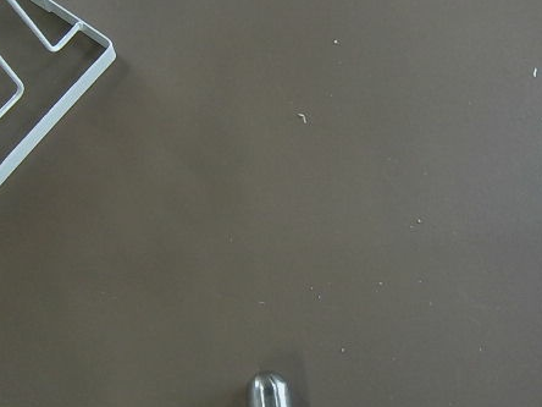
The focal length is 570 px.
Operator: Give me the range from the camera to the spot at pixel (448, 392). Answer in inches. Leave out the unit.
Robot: 13.3
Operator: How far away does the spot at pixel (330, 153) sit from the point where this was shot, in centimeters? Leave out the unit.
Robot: 37.2
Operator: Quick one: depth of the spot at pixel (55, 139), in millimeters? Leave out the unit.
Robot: 357
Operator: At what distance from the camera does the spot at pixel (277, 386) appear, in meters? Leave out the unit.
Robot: 0.316
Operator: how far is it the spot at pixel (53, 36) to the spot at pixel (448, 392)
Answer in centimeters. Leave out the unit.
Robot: 33.5
